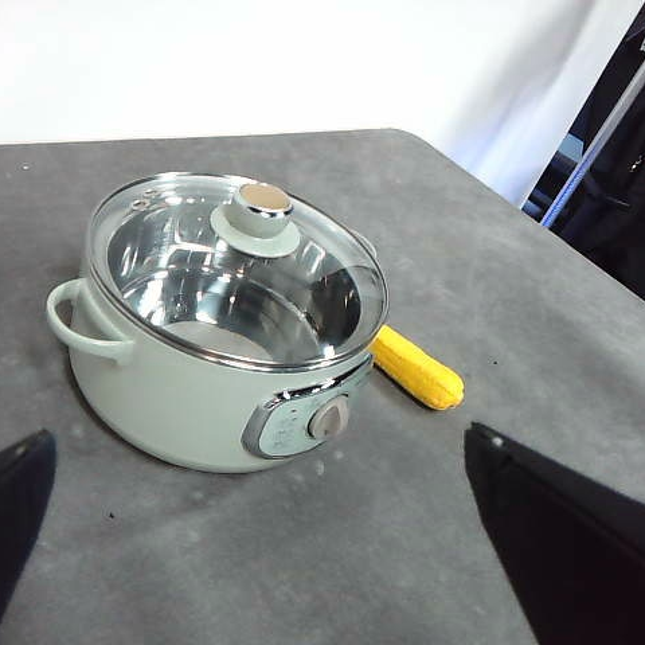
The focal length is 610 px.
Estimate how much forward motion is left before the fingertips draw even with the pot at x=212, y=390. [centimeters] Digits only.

24.5

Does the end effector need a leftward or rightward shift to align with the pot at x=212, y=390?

left

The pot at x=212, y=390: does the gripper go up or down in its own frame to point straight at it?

down

